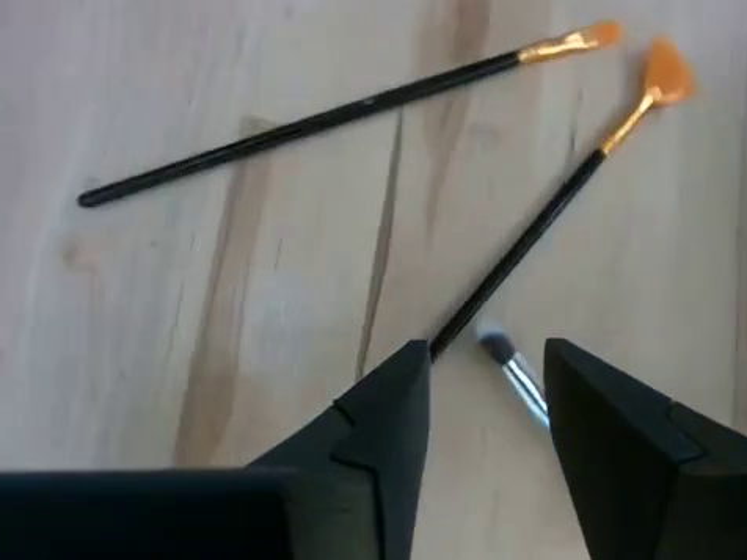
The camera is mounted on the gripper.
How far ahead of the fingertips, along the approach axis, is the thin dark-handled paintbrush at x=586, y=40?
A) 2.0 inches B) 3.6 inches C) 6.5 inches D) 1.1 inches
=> B)
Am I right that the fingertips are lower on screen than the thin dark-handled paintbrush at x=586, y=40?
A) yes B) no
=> A)
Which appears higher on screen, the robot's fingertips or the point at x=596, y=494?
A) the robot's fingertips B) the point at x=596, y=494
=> A)
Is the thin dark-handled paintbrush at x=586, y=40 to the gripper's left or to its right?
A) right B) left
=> A)
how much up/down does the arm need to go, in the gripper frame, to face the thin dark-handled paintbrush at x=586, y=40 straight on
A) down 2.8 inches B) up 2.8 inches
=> B)
